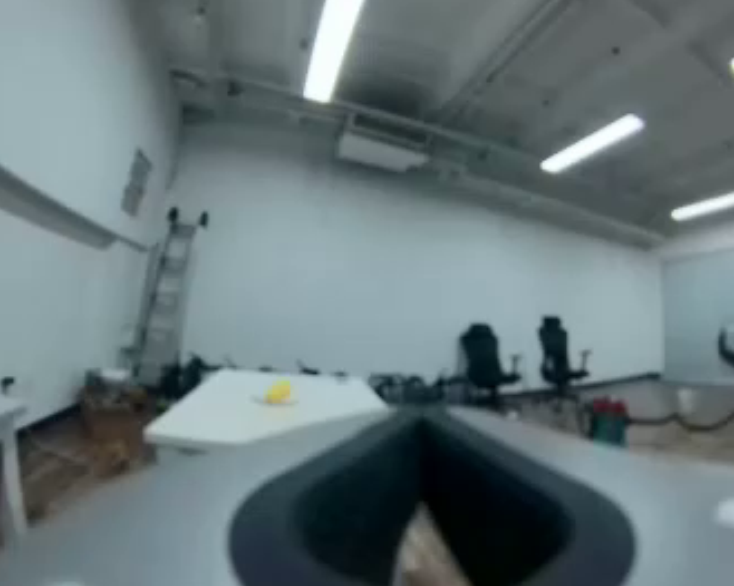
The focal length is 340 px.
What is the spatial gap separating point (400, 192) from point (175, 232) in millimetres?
2651

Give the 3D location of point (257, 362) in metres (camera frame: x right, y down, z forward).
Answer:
(-1.149, 0.736, 3.549)

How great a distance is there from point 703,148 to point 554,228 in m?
2.786

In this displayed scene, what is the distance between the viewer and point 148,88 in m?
2.320

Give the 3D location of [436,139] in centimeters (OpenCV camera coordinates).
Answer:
(81.1, -186.3, 372.2)

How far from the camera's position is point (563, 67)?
8.580ft

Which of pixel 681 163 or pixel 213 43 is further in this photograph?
pixel 681 163

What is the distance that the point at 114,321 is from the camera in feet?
9.290

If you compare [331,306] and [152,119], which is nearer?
[152,119]

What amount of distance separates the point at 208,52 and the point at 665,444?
522.7 cm

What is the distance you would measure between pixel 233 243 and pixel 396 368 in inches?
90.61

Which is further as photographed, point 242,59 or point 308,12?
point 242,59

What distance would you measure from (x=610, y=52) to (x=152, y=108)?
4.413 metres

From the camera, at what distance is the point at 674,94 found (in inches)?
98.24

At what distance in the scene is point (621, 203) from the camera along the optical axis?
504.2cm

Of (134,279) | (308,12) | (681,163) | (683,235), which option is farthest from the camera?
(683,235)

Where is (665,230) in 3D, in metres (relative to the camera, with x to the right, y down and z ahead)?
(6.261, -1.130, 5.347)

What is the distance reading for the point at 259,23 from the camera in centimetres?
225.0

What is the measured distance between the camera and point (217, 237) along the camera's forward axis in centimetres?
350.0

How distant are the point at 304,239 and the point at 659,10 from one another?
4234mm

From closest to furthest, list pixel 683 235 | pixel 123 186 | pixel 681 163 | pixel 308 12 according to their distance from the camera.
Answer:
1. pixel 308 12
2. pixel 123 186
3. pixel 681 163
4. pixel 683 235

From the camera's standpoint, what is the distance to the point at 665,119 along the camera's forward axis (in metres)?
2.939

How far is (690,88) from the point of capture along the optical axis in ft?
7.576
